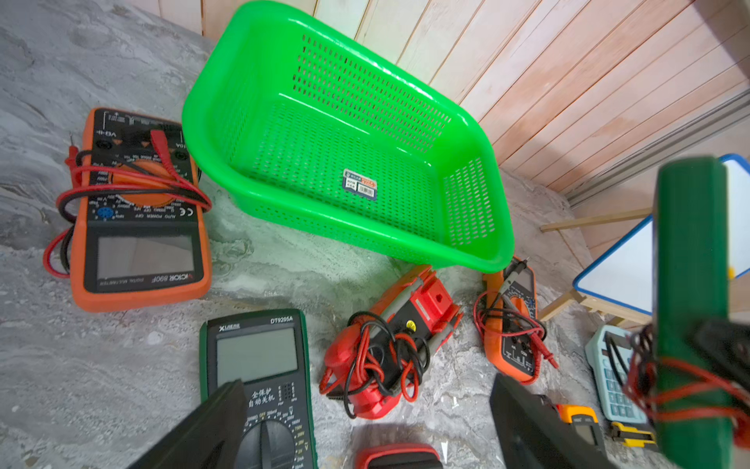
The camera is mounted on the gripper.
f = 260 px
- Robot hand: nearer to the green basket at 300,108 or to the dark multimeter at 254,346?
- The dark multimeter.
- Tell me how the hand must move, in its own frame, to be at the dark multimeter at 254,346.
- Left: 0.096 m, then down: 0.086 m, then forward: 0.098 m.
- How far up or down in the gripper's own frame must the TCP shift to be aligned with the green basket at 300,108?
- Up: 0.075 m.
